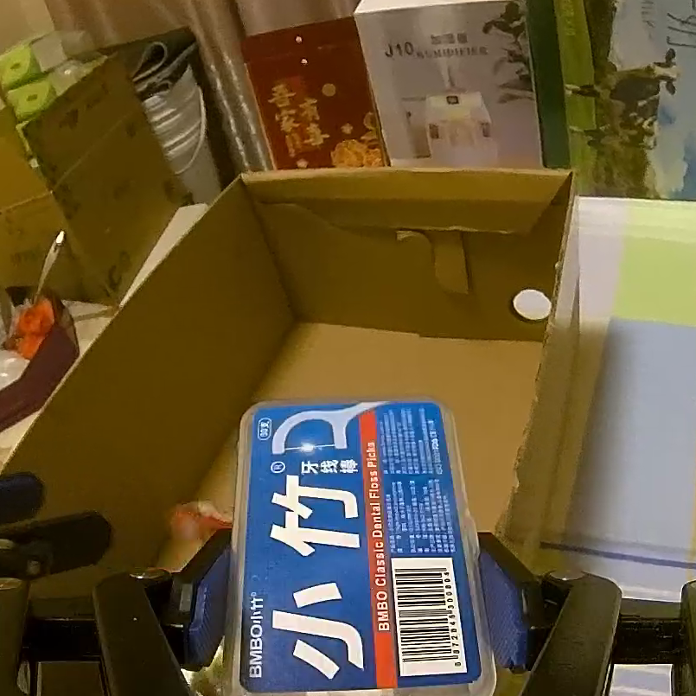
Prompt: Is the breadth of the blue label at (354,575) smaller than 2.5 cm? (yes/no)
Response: No

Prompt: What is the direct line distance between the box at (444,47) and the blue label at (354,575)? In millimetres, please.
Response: 455 mm

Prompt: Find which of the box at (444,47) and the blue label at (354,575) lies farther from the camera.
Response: The box

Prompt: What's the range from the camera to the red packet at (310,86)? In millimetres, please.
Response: 520 mm

